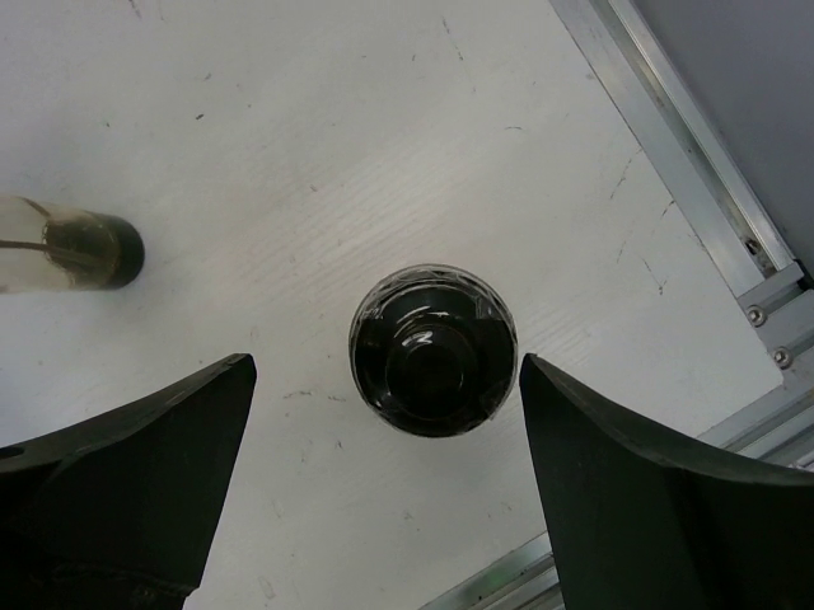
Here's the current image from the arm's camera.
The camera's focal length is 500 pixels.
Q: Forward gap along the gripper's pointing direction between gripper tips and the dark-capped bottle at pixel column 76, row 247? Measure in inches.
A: 3 in
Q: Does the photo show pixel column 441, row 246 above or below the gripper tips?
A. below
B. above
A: B
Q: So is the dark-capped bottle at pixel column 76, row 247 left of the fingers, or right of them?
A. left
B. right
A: A
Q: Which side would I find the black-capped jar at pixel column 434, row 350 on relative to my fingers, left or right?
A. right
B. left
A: A
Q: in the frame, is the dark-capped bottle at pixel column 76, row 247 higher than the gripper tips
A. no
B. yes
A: B
